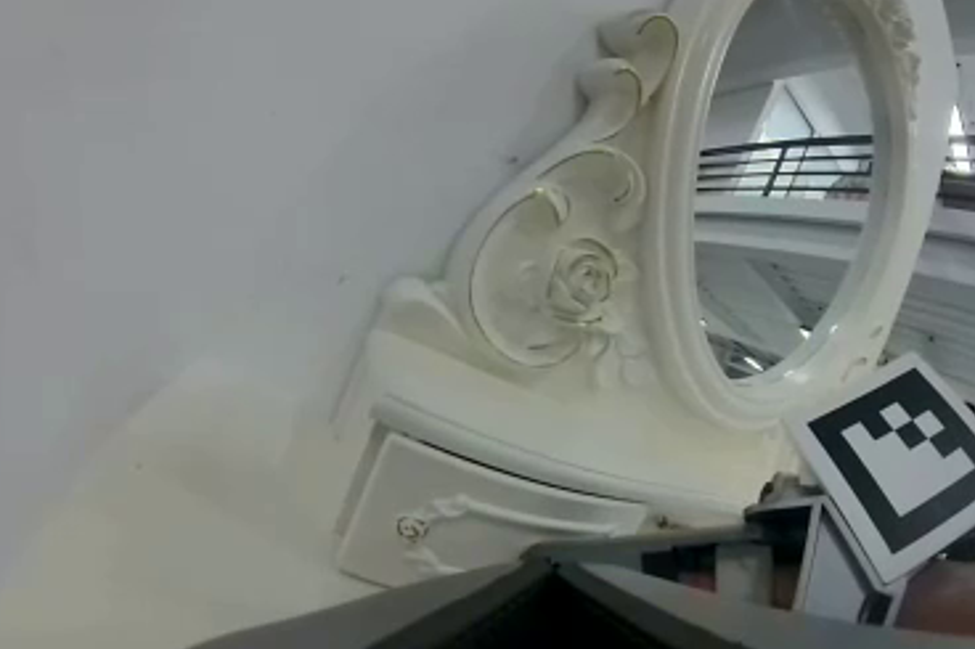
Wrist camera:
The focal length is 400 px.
From this photo, how wide is the rose at <584, 271>, in centimetres? Number only. Answer: 4.9
For this photo, is the rose at <584, 271> or the drawer at <430, 515> closer to the camera? Answer: drawer
